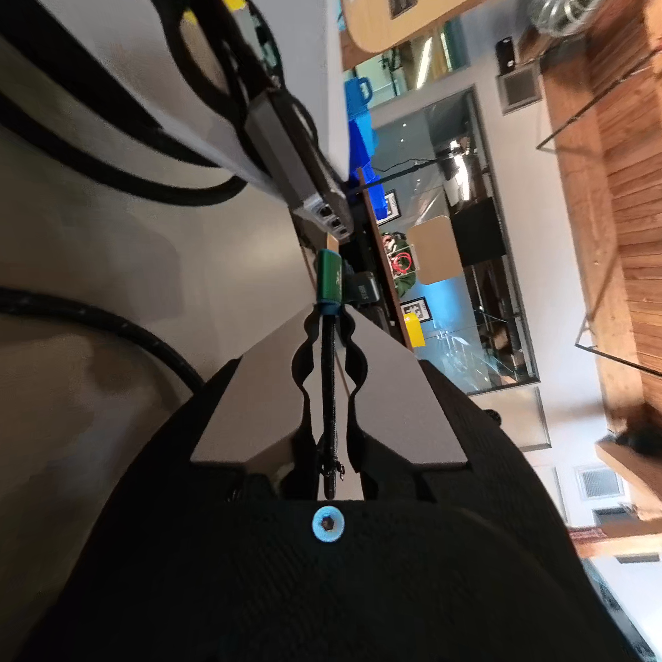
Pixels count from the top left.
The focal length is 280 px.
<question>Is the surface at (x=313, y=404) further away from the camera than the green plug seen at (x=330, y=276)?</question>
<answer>yes</answer>
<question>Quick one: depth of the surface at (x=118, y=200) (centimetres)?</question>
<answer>I'd say 12.6cm.</answer>
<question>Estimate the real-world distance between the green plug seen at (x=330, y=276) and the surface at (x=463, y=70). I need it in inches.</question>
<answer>Close to 177.2in.</answer>
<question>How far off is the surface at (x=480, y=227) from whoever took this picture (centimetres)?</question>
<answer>It's about 140.1cm away.</answer>
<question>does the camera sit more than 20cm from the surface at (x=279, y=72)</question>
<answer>no</answer>
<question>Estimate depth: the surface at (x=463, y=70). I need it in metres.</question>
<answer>Around 3.178m.</answer>
